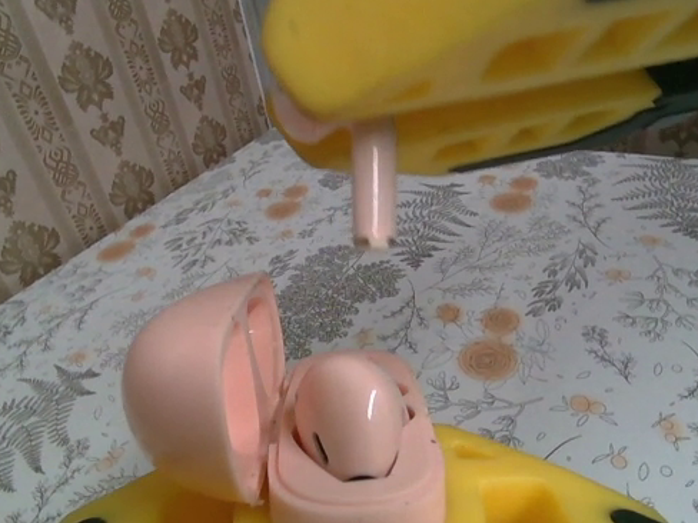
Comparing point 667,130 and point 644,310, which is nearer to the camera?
point 644,310

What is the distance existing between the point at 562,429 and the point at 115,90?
569 mm

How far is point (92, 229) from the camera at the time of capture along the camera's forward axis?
62.4cm

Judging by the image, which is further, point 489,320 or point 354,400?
point 489,320

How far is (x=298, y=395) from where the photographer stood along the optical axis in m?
0.07

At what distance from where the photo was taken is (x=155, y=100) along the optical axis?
67.0 centimetres

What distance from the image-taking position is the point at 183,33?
2.261 feet

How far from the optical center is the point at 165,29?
665mm

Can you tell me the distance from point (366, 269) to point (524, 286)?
5.26 inches

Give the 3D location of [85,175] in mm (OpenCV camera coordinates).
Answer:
(-290, -95, 607)

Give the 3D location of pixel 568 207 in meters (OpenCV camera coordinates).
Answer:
(0.207, -0.051, 0.524)

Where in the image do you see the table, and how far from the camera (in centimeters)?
(628,320), 39.0 centimeters

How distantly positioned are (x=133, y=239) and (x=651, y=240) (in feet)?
1.67

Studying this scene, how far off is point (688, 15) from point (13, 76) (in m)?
0.61

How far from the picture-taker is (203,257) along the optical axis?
1.800 feet

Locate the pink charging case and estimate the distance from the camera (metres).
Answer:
[199, 385], 0.057 metres

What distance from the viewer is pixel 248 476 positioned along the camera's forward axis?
0.199 ft

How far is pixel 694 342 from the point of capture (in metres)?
0.36

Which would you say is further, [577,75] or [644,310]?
[644,310]
